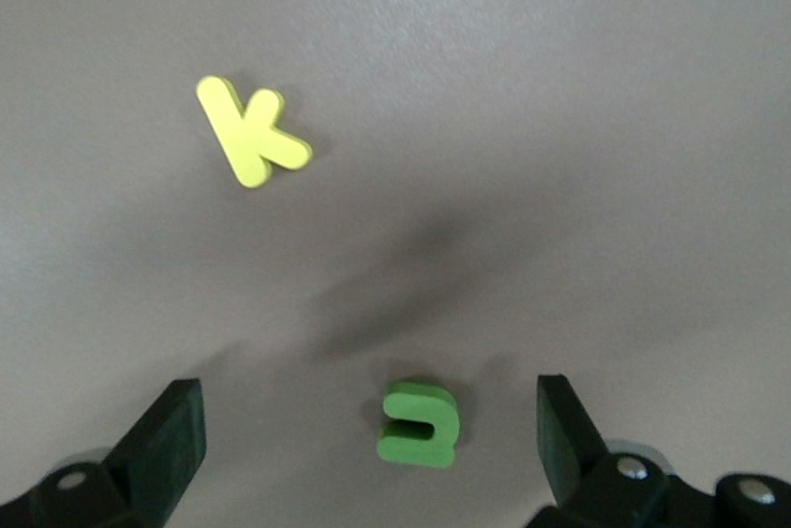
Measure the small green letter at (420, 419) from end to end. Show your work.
Actual size ≈ 2.4 cm
Endpoints: (415, 464), (425, 385)
Size in pixels = √((425 − 415)² + (464 − 385)²) = 80 px
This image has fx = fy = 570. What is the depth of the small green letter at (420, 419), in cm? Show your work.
Depth = focal length × actual size ÷ size in pixels = 570 × 2.4 ÷ 80 = 17.1 cm
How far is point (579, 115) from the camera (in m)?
0.168
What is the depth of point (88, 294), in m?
0.175
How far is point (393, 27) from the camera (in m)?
0.165
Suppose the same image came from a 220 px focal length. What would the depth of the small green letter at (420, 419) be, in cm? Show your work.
Depth = focal length × actual size ÷ size in pixels = 220 × 2.4 ÷ 80 = 6.6 cm
